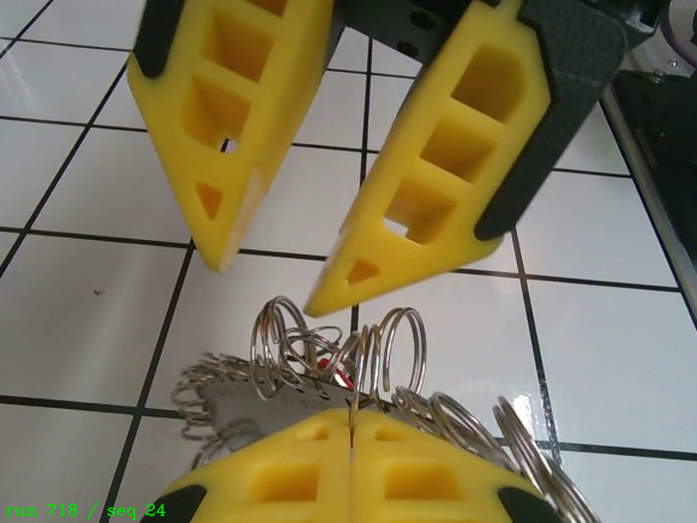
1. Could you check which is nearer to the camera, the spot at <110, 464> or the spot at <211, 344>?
The spot at <110, 464>
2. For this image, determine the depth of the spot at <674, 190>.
13.1 in
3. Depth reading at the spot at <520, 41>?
3.0 in
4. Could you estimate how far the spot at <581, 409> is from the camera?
9.5 in
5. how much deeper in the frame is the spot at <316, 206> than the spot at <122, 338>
2.5 in
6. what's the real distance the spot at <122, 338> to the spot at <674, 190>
14.6 in
